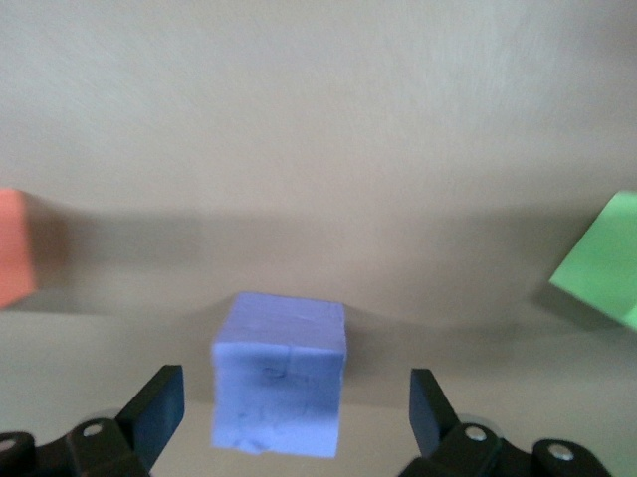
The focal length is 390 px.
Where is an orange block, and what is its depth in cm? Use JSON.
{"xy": [16, 263], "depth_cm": 21.5}
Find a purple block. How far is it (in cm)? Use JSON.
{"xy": [280, 350], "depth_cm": 16.8}
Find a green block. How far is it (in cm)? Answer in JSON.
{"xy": [598, 272], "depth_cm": 19.7}
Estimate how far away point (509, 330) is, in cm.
22.9
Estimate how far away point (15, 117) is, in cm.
20.6
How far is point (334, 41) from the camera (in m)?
0.193
